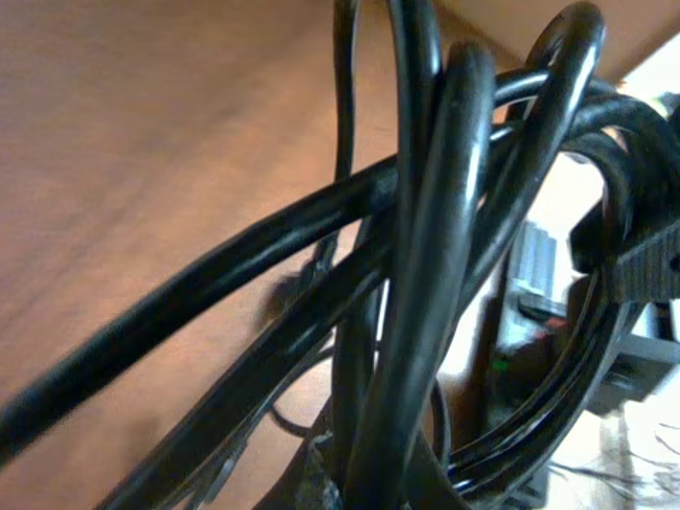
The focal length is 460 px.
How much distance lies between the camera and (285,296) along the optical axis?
0.39 m

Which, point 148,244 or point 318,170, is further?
point 318,170

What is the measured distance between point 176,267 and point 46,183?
0.374ft

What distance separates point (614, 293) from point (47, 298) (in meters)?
0.34

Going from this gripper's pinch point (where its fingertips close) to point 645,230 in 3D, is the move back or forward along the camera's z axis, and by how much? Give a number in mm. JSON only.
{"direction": "forward", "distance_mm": 18}

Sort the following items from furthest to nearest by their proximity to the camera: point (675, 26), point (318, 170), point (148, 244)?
point (675, 26) > point (318, 170) > point (148, 244)

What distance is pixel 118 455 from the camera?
0.976 feet

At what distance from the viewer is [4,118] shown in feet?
1.23

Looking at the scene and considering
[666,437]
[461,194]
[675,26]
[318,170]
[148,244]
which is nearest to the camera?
[461,194]

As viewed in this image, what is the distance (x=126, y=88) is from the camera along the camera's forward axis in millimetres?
428

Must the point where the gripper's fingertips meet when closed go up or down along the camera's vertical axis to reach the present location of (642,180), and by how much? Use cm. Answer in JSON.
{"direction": "up", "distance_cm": 5.3}

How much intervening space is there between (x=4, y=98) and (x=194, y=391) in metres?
0.28

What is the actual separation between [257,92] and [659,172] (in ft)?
1.42

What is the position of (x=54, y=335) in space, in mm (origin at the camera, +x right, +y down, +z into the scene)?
(-188, 53, 317)

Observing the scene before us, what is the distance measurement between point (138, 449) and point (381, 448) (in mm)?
291

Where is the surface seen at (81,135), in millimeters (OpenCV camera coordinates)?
(-210, -98, 391)

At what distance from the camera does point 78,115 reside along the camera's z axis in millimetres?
399

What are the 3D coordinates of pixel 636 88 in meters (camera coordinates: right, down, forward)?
(0.472, -0.265, 0.692)

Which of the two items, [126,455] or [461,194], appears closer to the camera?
[461,194]

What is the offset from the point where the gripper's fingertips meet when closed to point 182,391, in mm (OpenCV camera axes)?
(-115, 61, 232)

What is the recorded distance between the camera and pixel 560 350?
0.33 meters

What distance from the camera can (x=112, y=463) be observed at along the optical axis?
11.59 inches

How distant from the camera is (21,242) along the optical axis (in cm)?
33.6

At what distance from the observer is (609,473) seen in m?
1.36

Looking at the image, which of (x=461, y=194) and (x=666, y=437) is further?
(x=666, y=437)

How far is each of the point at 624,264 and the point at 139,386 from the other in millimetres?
305

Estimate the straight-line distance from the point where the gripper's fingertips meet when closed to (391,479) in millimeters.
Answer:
35
